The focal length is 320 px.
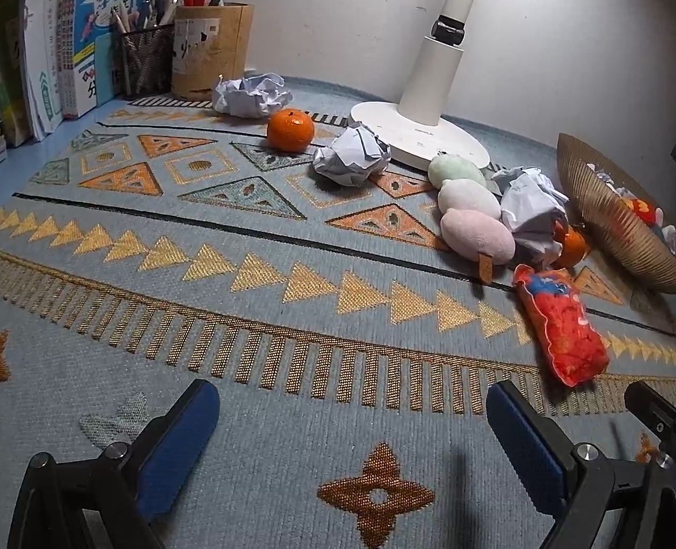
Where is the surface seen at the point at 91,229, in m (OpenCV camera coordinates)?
(-0.154, -0.030, 0.156)

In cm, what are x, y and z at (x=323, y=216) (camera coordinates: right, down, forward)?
(-0.9, -3.7, 20.1)

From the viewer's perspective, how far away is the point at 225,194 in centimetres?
19.8

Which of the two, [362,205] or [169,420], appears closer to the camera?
[169,420]

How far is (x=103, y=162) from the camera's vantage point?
205mm

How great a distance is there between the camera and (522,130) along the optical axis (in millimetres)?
372

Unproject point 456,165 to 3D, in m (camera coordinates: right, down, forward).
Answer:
(0.092, -0.086, 0.229)

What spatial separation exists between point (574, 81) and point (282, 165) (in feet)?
1.369

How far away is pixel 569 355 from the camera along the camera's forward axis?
14.0cm

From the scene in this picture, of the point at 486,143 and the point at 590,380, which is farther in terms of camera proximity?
the point at 486,143

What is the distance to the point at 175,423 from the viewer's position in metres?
0.076

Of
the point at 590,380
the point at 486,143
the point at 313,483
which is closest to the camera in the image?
the point at 313,483

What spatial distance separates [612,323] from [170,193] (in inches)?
13.92

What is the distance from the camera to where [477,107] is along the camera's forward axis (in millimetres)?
364

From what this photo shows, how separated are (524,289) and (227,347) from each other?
6.65 inches

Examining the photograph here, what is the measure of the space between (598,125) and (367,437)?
0.525 m

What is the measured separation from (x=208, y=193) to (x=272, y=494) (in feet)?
0.584

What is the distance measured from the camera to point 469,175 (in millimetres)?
227

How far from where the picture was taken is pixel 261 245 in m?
0.174

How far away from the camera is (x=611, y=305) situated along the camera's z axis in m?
0.210

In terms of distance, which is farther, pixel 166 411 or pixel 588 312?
pixel 588 312

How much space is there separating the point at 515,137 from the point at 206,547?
51.6cm

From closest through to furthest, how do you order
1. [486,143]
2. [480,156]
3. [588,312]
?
1. [588,312]
2. [480,156]
3. [486,143]
